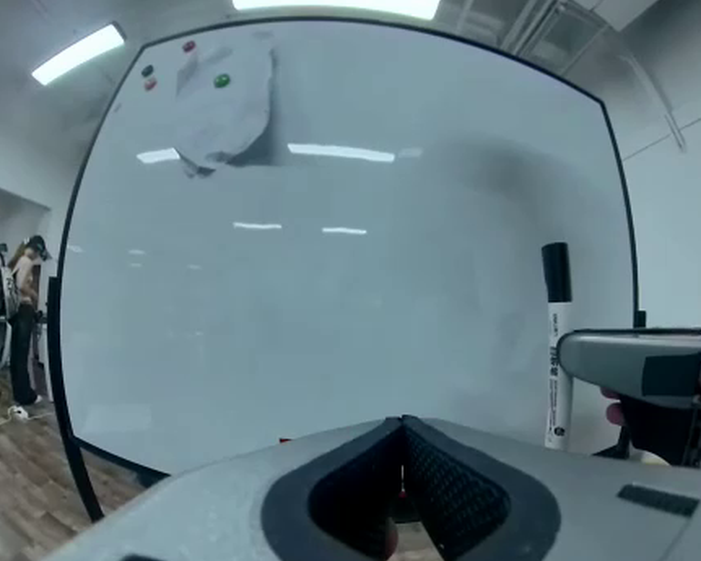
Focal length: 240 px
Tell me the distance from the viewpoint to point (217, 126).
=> 0.352 metres.
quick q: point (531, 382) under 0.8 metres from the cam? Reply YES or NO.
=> YES.
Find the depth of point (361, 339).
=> 0.326 metres.
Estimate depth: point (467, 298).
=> 0.327 metres.
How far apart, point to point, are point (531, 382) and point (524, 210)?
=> 0.290 metres.
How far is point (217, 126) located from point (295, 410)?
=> 0.452 metres.
